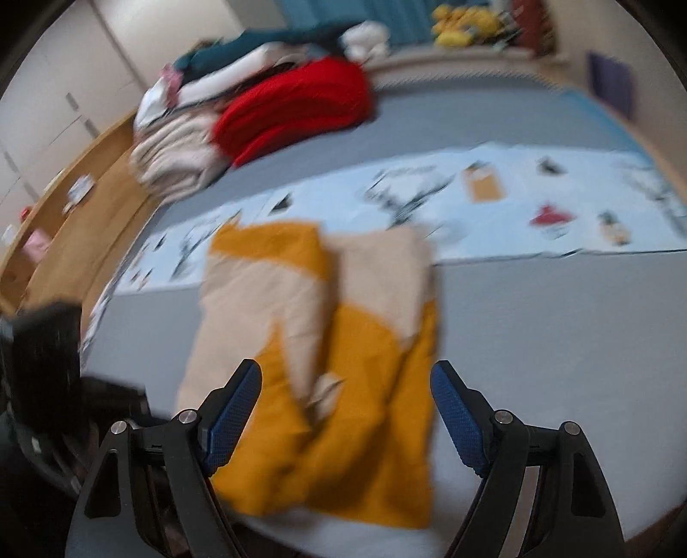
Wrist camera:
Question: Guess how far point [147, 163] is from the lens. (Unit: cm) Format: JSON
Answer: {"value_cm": 92.2}

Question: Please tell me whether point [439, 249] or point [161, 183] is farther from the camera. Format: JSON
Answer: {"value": "point [161, 183]"}

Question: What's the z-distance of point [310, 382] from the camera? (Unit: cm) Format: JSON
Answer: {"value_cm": 26.3}

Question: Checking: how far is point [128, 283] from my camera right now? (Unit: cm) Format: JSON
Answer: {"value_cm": 83.9}

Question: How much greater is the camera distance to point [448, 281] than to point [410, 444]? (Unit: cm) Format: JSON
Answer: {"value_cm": 10.9}

